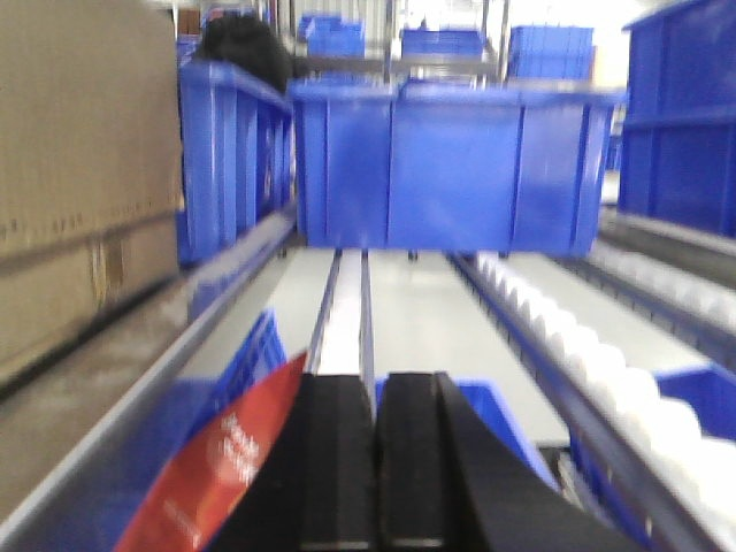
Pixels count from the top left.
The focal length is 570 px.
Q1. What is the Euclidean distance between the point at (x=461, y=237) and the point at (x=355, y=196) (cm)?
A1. 12.4cm

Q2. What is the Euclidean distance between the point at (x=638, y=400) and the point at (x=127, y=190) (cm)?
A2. 32.2cm

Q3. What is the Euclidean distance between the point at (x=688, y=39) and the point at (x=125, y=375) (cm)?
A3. 84.3cm

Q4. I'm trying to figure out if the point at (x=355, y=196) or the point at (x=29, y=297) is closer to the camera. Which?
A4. The point at (x=29, y=297)

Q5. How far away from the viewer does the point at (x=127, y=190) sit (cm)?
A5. 37.5cm

